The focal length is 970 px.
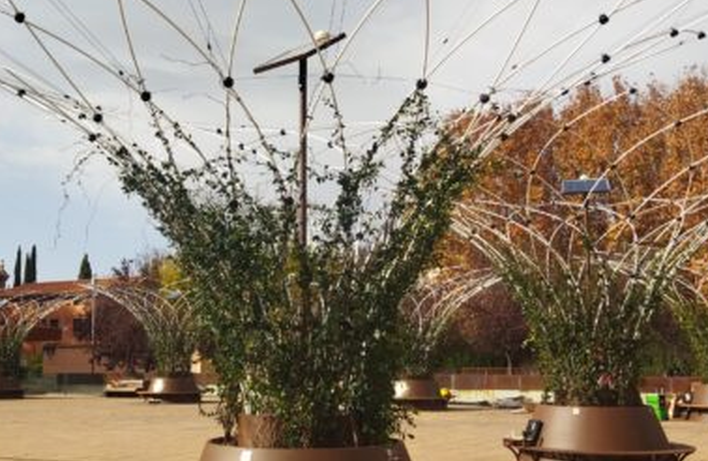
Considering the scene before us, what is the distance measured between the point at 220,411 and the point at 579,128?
37036mm

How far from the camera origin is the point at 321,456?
5065 millimetres

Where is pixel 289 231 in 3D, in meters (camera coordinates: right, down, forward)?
(-0.39, 0.01, 5.77)

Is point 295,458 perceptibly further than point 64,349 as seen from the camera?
No

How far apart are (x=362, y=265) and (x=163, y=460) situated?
6.58 meters

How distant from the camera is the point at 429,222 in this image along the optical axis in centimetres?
595

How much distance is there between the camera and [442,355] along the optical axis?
40762 millimetres

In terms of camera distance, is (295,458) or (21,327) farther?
(21,327)

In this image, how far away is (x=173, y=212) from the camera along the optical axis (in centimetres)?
575

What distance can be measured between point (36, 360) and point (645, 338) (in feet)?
144

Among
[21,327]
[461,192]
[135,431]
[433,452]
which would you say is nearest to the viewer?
[461,192]

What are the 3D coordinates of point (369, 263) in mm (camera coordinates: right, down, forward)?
(91, 197, 5825)

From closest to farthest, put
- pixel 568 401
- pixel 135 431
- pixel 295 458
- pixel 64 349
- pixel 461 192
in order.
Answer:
1. pixel 295 458
2. pixel 461 192
3. pixel 568 401
4. pixel 135 431
5. pixel 64 349

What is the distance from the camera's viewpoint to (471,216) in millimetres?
13229

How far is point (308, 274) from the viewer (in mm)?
5562

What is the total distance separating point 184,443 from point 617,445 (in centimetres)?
652

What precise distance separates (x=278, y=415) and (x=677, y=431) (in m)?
12.9

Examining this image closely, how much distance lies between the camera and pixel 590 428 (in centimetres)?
983

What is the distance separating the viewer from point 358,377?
5533 mm

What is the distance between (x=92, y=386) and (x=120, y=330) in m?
9.21

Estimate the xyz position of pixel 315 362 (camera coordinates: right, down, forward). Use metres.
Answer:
(-0.22, 0.75, 5.46)

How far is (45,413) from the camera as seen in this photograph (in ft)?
71.8

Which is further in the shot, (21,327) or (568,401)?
(21,327)
